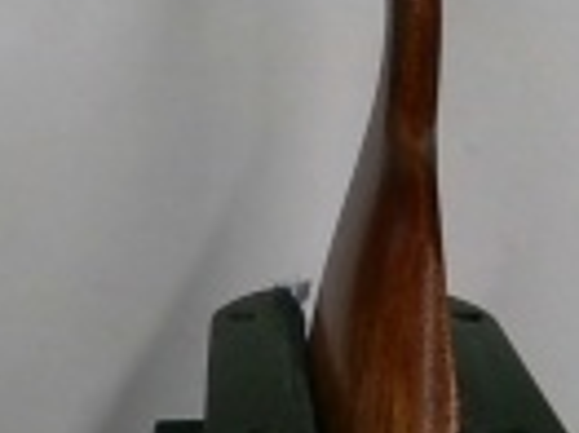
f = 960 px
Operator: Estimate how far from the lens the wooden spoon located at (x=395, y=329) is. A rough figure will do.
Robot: Roughly 8 cm
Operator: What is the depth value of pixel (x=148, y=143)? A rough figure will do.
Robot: Roughly 17 cm
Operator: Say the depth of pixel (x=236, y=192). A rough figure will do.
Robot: Roughly 17 cm
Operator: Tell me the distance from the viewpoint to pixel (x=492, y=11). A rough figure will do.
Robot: Roughly 20 cm
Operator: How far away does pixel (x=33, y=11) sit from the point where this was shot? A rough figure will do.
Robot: Roughly 19 cm
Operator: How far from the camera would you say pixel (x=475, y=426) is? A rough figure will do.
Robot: Roughly 8 cm
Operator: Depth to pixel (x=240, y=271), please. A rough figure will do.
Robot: Roughly 16 cm
